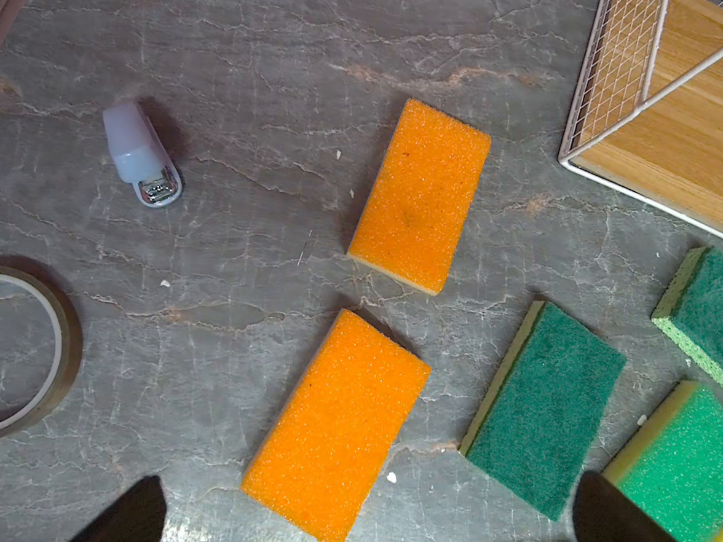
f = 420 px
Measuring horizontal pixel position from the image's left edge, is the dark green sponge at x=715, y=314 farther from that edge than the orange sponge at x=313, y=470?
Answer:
yes
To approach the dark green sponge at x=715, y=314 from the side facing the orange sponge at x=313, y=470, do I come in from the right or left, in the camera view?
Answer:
left
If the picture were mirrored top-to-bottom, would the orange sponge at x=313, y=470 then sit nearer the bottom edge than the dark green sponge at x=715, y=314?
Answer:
no
